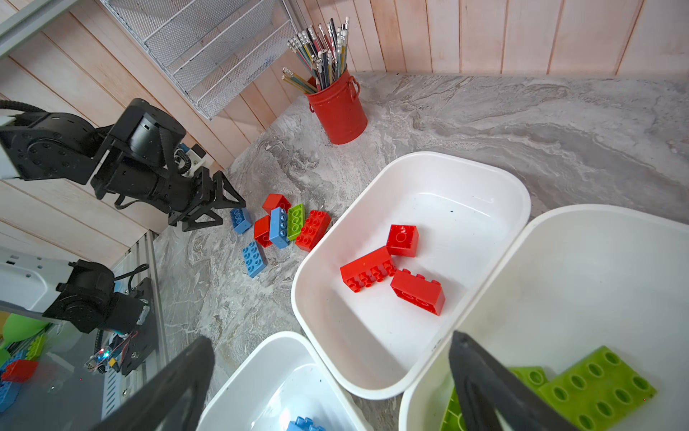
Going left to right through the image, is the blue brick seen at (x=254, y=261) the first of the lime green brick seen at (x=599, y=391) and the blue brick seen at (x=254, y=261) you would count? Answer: Yes.
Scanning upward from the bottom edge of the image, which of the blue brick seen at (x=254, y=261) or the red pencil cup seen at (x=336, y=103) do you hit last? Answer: The red pencil cup.
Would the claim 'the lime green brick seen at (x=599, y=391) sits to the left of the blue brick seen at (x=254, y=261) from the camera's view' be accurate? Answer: No.
